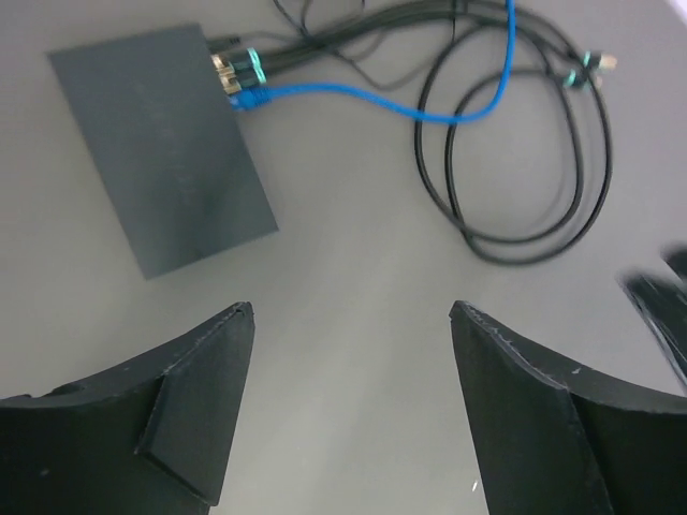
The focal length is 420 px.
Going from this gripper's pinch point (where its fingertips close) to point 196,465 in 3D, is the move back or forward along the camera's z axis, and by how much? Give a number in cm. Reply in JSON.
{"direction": "back", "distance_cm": 5.3}

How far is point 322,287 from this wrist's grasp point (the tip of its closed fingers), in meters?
0.205

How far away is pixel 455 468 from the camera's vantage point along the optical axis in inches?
15.67

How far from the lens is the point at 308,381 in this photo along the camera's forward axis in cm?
35.0

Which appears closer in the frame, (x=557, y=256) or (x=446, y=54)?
(x=446, y=54)

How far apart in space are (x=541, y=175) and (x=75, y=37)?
418mm

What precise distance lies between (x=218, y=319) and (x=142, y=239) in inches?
7.65

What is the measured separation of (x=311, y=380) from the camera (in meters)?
0.351

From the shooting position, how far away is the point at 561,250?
1.416 ft

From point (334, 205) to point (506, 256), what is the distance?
0.598 feet

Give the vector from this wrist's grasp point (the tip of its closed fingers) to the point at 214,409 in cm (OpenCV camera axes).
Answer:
(-3.6, 2.0, -4.2)

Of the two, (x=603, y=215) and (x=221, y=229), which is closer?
(x=221, y=229)

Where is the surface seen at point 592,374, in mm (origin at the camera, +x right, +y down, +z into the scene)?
(49, 24, 84)

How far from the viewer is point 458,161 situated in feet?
1.292

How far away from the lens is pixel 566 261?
438 mm

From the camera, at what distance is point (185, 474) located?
0.090 metres

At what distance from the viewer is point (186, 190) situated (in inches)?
11.65

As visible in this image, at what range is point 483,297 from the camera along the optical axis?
405 mm

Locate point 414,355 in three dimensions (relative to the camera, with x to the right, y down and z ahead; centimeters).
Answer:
(6.0, 8.9, 38.2)

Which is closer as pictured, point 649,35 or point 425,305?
point 425,305

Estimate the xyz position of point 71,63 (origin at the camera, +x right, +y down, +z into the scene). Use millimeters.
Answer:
(-182, -127, 272)

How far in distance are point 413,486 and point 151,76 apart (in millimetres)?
401

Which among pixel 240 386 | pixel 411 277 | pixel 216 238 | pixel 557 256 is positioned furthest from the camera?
pixel 557 256

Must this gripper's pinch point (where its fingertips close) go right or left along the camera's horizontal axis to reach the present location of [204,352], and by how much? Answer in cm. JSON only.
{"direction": "left", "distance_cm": 3.6}

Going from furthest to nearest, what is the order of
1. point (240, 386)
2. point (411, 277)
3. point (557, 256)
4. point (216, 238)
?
point (557, 256) → point (411, 277) → point (216, 238) → point (240, 386)

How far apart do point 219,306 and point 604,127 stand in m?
0.433

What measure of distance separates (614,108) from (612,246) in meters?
0.152
